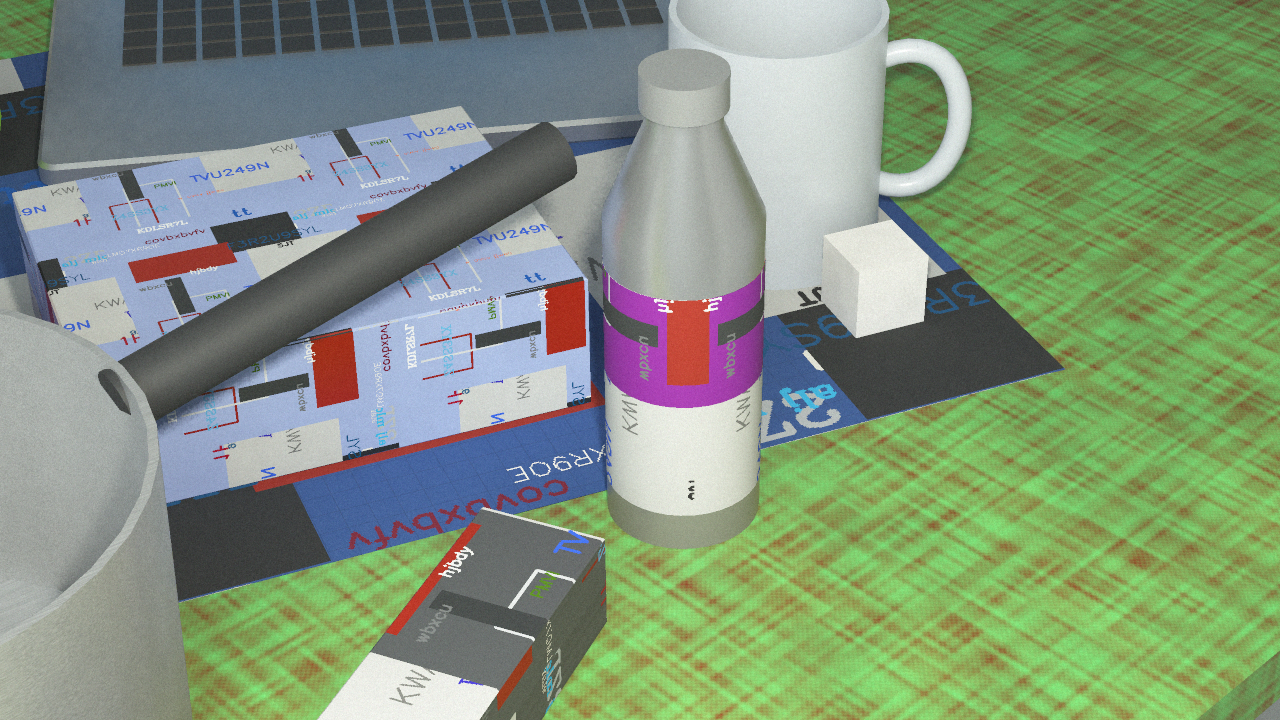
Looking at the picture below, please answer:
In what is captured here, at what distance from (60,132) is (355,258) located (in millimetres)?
364

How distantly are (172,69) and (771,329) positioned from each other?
348mm

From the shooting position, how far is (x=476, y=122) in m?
1.06

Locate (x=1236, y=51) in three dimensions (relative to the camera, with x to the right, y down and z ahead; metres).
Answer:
(0.294, -0.152, 1.141)

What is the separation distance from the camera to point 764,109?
3.007ft

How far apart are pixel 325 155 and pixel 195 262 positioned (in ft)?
0.30

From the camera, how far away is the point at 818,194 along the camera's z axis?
0.94 metres

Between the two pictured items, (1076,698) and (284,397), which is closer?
(1076,698)

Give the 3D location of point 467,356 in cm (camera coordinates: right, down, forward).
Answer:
(-6.4, -0.1, 86.2)

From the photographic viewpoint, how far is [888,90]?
111.0 cm

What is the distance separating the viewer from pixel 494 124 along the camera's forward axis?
41.70 inches

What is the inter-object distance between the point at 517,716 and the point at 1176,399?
31.3 cm

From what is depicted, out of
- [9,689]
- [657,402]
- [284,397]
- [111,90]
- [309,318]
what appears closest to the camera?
[9,689]

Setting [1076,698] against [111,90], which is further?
[111,90]

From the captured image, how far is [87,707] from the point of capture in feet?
2.12

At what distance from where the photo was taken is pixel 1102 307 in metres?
0.95

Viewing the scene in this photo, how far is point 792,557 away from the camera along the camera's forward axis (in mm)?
818
